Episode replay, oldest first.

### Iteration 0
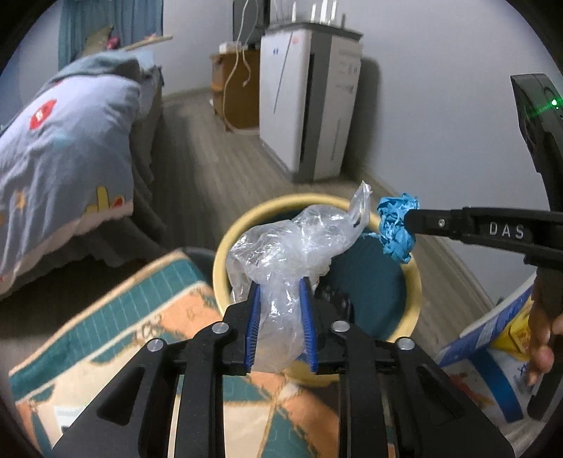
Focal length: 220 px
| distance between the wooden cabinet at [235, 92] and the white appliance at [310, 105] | 65 cm |

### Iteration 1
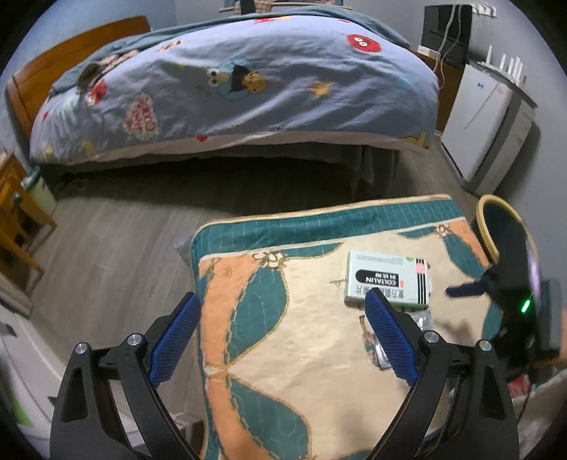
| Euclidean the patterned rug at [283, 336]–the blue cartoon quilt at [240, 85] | 52 cm |
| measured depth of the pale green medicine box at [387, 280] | 27 cm |
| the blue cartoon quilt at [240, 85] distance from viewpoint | 42 cm |
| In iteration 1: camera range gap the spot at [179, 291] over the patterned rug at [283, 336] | 27 cm |
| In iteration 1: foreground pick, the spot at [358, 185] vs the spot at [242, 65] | The spot at [242, 65] |
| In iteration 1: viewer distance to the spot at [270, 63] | 38 cm |
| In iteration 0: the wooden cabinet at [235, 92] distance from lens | 100 cm |
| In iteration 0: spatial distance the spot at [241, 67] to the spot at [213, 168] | 61 cm |
